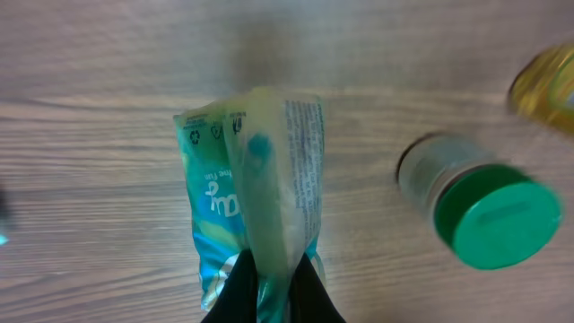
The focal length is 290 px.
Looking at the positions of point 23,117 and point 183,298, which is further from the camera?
point 183,298

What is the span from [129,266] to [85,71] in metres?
0.176

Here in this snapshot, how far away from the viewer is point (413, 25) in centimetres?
19.9

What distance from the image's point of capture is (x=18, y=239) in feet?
0.809

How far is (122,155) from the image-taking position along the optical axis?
8.76 inches

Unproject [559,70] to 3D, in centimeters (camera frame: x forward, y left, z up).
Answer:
(19.7, -18.7, 6.1)

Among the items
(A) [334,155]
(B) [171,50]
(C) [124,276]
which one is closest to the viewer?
(B) [171,50]

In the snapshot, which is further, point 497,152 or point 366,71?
point 497,152

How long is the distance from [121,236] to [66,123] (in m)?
0.105

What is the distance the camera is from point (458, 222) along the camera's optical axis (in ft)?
0.559

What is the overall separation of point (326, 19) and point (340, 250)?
0.202 metres

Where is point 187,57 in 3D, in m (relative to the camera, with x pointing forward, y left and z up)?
(0.197, 0.066, 0.070)

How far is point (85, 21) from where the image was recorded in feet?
0.599

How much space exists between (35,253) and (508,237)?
0.366 metres

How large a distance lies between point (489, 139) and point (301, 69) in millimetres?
169

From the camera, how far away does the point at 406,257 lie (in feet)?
0.950

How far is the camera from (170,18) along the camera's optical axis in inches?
7.33

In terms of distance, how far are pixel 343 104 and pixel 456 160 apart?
8.7 cm

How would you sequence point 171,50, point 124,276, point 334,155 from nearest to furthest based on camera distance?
1. point 171,50
2. point 334,155
3. point 124,276

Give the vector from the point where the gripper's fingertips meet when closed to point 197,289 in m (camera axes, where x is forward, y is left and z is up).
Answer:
(0.191, 0.085, -0.092)

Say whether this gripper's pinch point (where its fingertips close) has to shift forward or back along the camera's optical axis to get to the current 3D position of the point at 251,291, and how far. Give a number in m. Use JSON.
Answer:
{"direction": "back", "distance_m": 0.026}

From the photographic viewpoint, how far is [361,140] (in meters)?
0.233

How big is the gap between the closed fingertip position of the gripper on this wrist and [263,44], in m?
0.153

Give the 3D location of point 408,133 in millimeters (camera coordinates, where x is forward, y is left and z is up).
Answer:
(233, -100, 22)

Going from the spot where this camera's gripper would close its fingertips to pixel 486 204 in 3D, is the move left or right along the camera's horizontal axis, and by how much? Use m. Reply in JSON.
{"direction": "right", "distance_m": 0.115}

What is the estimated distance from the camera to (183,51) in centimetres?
19.5

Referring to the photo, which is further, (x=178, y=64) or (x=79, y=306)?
(x=79, y=306)
